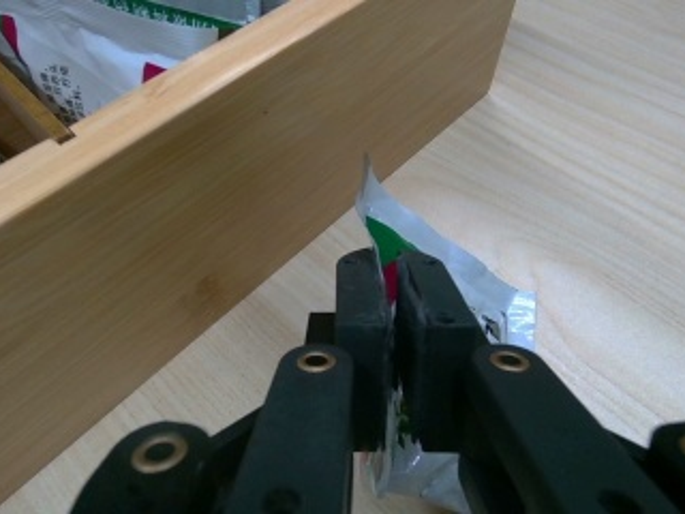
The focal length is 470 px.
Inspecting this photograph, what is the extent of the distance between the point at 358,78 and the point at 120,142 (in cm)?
6.5

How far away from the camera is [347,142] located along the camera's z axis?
0.14 m

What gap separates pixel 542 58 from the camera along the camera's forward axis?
0.689 feet

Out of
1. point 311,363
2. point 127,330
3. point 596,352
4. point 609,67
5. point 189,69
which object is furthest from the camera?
point 609,67

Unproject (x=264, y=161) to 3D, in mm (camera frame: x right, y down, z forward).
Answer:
(-19, -24, 115)

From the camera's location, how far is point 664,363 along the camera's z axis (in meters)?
0.14

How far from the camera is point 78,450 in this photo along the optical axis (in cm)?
12.6

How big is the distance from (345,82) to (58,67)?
0.07 m

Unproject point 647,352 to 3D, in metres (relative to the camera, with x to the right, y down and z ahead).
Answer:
(0.091, 0.028, 0.137)

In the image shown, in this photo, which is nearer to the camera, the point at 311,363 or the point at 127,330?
the point at 311,363

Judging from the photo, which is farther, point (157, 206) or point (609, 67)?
point (609, 67)

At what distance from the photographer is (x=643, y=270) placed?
0.15 metres

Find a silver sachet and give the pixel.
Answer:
(476,292)

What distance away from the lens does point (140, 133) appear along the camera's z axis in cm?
8.5

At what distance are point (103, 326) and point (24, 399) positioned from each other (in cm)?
2.2

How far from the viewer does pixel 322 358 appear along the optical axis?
7.0cm

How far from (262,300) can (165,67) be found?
7.4cm

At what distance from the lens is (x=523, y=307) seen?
0.459 ft
